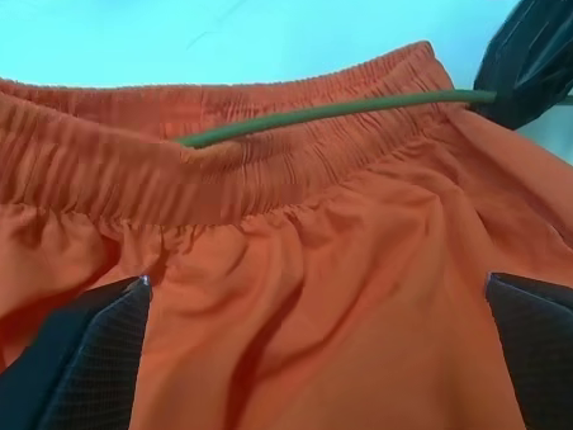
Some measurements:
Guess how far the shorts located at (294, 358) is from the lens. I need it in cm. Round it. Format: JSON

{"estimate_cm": 14}

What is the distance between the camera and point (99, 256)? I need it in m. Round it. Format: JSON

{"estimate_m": 0.15}

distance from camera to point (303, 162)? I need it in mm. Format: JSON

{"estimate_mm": 182}

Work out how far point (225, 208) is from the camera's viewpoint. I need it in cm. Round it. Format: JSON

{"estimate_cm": 16}

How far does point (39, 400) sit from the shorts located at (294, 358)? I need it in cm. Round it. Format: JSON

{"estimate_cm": 9}

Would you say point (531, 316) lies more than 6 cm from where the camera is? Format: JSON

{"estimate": true}

